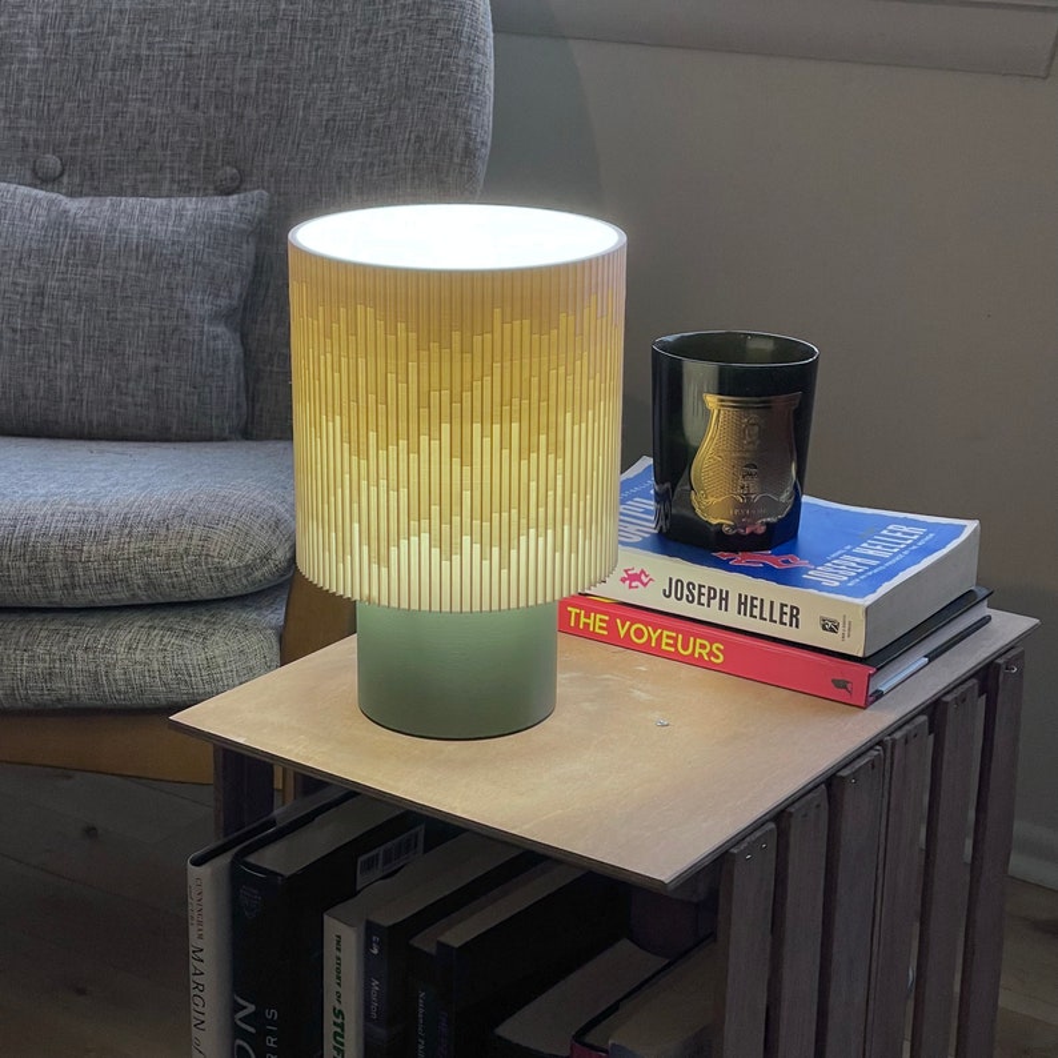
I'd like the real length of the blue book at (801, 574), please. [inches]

~8.1 inches.

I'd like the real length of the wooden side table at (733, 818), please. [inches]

~17.1 inches.

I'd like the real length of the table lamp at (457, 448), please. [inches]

~10.1 inches.

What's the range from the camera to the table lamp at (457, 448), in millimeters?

~1132 millimeters.

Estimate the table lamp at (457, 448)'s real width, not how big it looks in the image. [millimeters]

~155 millimeters.

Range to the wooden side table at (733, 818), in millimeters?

~1143 millimeters.

